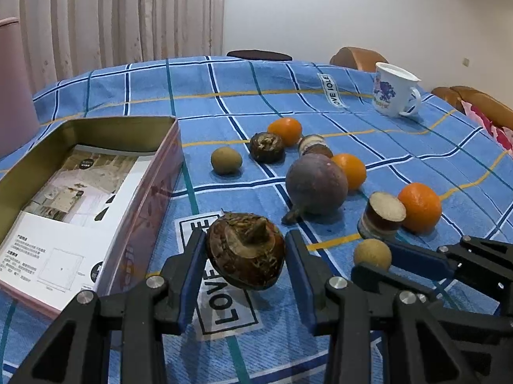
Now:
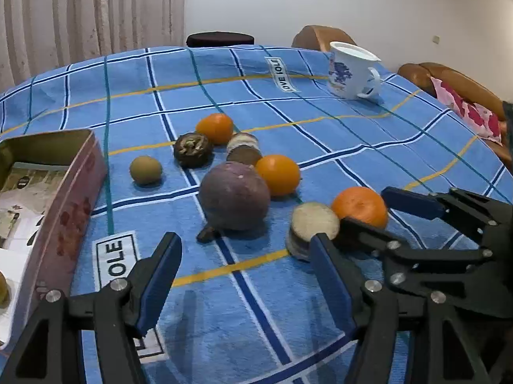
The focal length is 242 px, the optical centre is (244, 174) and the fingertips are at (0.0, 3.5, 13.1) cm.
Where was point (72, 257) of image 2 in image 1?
[155, 232]
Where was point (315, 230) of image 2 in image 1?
[390, 213]
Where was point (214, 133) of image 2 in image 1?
[285, 134]
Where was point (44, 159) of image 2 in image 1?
[112, 145]
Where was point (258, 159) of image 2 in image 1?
[331, 156]
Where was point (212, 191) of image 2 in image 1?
[305, 174]
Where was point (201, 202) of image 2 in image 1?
[288, 188]
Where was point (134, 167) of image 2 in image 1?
[215, 156]
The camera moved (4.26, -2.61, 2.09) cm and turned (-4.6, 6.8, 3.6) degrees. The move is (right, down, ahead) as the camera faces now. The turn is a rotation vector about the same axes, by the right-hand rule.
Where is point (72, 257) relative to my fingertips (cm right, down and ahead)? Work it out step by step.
Same point in image 1: (155, 232)
Lens distortion: too large to triangulate
Depth ≈ 13.1 cm
Right of the camera ≈ -12.0 cm
Down from the camera ≈ 5.9 cm
From the fingertips = (right, down, depth) − fingertips = (-12.0, 5.9, 13.1) − (0.0, 3.5, 13.1) = (-12.0, 2.4, 0.0) cm
Between the fingers? no
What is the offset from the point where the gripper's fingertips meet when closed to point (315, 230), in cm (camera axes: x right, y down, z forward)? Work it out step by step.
Same point in image 1: (390, 213)
Lens distortion: noticeable, but triangulation still works here
Corrected for the turn = (390, 213) rotated by (4.6, -6.8, -3.6) degrees = (354, 184)
Parallax in y = 184 − 230 = -46 px
Pixels from centre = 184 − 174 = 10 px
Depth = (focal length × move down − pixels from centre × move ahead) ÷ parallax = (242 × (-2.61) − 10 × 2.09) ÷ (-46) = (-631.62 − 20.9) ÷ (-46) = -652.52 ÷ (-46) = 14.2 cm
Right of the camera ≈ 4.4 cm
Down from the camera ≈ 3.5 cm
From the fingertips = (right, down, depth) − fingertips = (4.4, 3.5, 14.2) − (0.0, 3.5, 13.1) = (4.4, 0.0, 1.1) cm
Between the fingers? maybe
